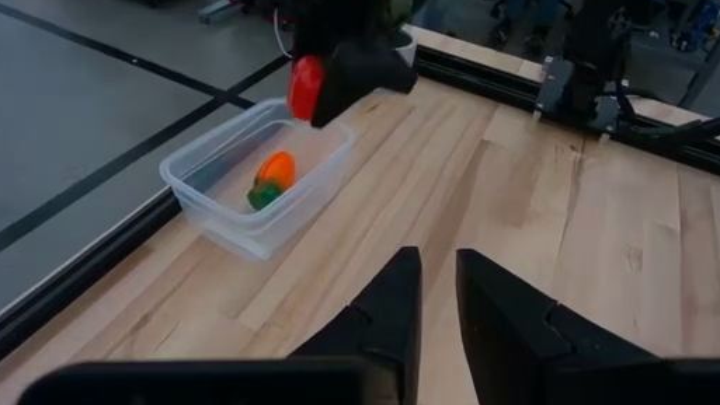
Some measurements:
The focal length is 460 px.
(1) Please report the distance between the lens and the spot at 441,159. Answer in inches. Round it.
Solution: Maybe 24 inches.
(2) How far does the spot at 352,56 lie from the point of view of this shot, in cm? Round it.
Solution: Looks like 31 centimetres.
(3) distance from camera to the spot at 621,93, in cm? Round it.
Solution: The depth is 66 centimetres.
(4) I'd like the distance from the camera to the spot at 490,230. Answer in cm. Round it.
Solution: Close to 52 centimetres.
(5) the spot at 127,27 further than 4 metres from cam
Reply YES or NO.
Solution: NO.
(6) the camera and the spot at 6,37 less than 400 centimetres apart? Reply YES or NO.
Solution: YES.
